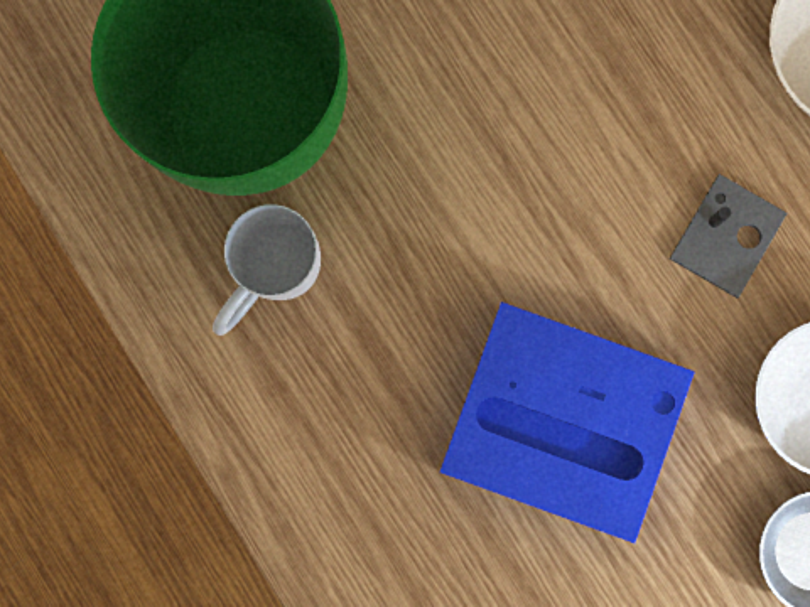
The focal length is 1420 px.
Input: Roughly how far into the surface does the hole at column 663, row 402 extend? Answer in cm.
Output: 0.5 cm
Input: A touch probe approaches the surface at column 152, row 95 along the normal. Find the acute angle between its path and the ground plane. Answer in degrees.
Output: 16°
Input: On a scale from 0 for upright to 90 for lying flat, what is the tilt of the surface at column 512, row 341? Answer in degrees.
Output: 90°
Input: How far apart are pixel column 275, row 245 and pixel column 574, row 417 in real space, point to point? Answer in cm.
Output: 27.6 cm
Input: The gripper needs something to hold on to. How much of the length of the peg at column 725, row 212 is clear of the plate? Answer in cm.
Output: 4.6 cm
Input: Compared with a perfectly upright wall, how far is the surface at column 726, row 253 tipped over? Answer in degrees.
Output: 90°
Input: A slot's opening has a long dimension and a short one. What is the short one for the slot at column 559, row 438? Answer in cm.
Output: 2.8 cm
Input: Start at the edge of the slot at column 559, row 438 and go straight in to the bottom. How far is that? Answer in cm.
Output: 2.0 cm
